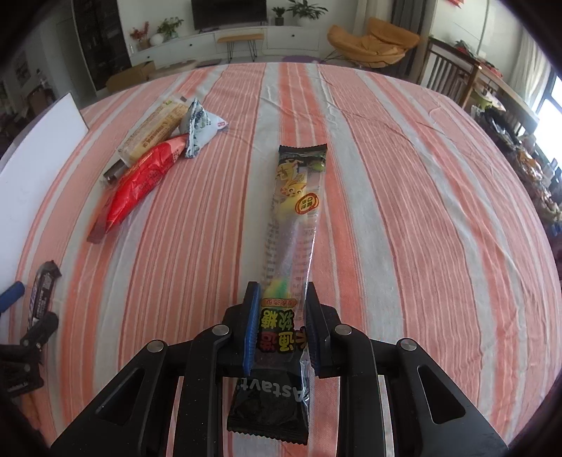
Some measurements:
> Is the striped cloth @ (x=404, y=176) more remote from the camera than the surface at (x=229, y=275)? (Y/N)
Y
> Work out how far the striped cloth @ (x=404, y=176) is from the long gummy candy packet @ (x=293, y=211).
roughly 5.1 inches
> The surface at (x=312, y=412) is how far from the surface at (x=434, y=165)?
roughly 10.5 inches
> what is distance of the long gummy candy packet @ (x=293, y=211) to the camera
roughly 5.5 inches
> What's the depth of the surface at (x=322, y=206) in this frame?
roughly 6.4 inches
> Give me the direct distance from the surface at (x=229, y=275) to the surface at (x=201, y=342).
roughly 2.7 inches
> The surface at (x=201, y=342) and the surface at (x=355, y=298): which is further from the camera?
the surface at (x=355, y=298)
